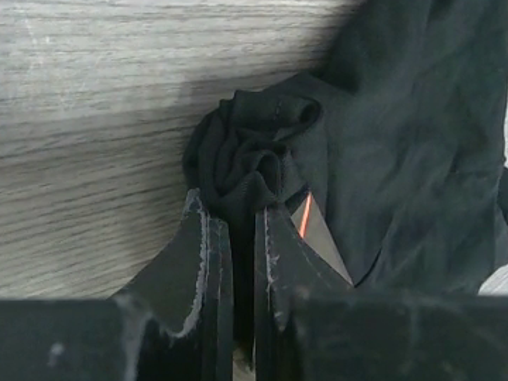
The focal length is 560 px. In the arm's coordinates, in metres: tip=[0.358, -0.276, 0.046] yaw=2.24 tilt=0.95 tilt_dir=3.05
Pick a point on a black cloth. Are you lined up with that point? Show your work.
Black cloth: pixel (388, 130)
Where the gripper would land if it went straight down: (173, 181)
Offset right in the image ≈ 0.111 m
Offset up in the image ≈ -0.001 m
Image right, in the arm's axes = (cos(yaw), sin(yaw)) = (cos(2.24), sin(2.24)) = (-0.620, 0.784)
Image up, in the arm's axes = (-sin(yaw), cos(yaw)) = (-0.784, -0.620)
Move = offset right * image right + offset up * image up = 0.111 * (-0.620, 0.784) + (-0.001) * (-0.784, -0.620) = (-0.068, 0.088) m
Goal = tip + move = (0.358, -0.276) + (-0.068, 0.088) = (0.290, -0.188) m
Distance to move = sqrt((-0.068)^2 + 0.088^2) = 0.111 m
Lined up (within 0.02 m)? 0.111 >= 0.02, so no
